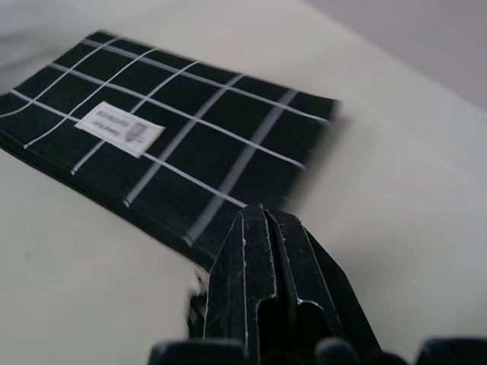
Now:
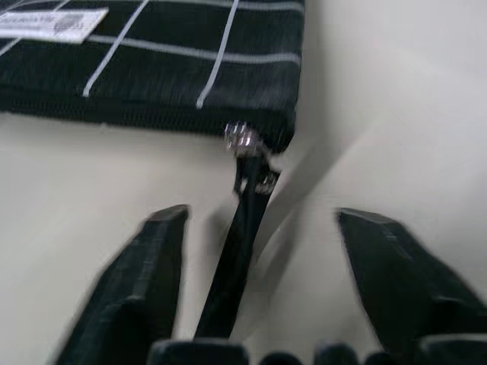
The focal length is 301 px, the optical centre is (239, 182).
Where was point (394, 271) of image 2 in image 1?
on the gripper
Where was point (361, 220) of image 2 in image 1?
on the gripper
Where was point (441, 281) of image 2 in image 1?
on the gripper
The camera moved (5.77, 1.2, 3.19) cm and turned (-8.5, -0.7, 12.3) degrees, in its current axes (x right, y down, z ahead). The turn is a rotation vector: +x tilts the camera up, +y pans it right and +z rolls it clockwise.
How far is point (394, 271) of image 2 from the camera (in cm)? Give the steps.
Same point in image 1: it moves with the camera, so can't triangulate
Depth ≈ 6.9 cm
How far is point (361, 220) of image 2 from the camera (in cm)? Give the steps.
Same point in image 1: it moves with the camera, so can't triangulate
Depth ≈ 8.4 cm
